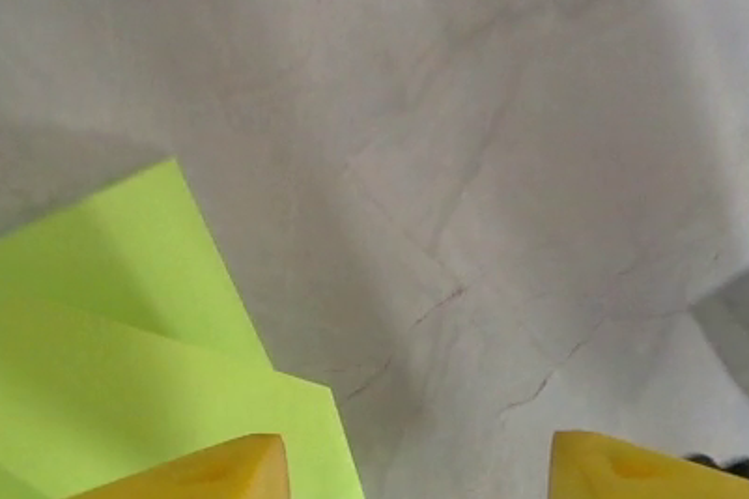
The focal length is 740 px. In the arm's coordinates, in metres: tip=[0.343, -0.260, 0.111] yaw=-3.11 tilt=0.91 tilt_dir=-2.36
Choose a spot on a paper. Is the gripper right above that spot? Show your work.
Paper: pixel (49, 342)
Where the gripper would land: (124, 393)
Offset right in the image ≈ -0.017 m
Offset up in the image ≈ 0.012 m
Image right, in the arm's axes = (cos(yaw), sin(yaw)) = (cos(-3.11), sin(-3.11)) = (-1.000, -0.032)
Image up, in the arm's axes = (-sin(yaw), cos(yaw)) = (0.032, -1.000)
Move = offset right × image right + offset up × image up = -0.017 × (-1.000, -0.032) + 0.012 × (0.032, -1.000) = (0.017, -0.011) m
New position = tip + move = (0.343, -0.260) + (0.017, -0.011) = (0.360, -0.271) m
Length of the move = √(0.017² + (-0.011)²) = 0.02025 m
Lined up (within 0.02 m)? 0.02025 ≥ 0.02, so no
